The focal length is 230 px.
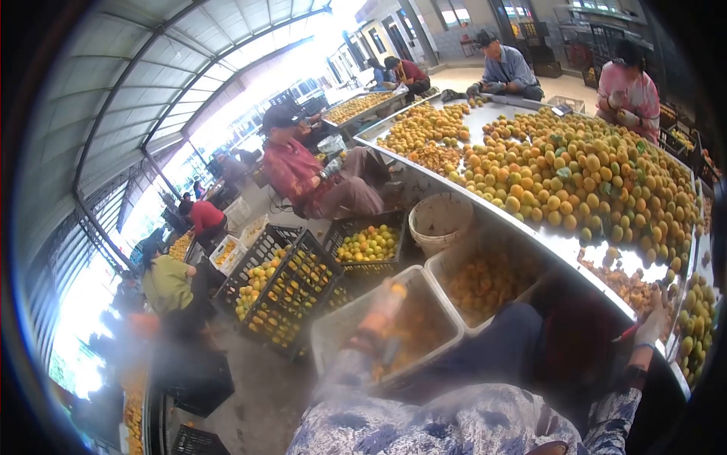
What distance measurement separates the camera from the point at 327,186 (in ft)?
4.503

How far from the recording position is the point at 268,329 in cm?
73.4

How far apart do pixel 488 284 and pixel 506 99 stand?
1434mm

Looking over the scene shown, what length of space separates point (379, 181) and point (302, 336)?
48.40 inches

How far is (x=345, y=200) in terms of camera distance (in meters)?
1.264

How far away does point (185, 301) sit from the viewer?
1142 millimetres

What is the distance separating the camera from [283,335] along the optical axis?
78.1cm

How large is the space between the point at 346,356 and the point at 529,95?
205.5 centimetres

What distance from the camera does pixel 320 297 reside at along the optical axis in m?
0.938

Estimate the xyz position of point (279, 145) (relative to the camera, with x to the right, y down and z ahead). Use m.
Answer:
(-0.523, -0.503, 1.154)

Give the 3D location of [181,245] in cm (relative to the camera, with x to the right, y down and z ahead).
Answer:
(-253.6, 13.3, 229.6)

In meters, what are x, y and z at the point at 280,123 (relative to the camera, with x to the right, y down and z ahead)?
(-0.511, -0.615, 1.101)

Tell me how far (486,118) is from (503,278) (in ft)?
3.564

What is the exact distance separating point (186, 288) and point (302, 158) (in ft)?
3.995

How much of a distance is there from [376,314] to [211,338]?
1.418m

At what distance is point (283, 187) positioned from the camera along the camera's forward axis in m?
1.188

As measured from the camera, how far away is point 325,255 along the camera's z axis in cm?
94.5

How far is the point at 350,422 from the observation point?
0.601 feet
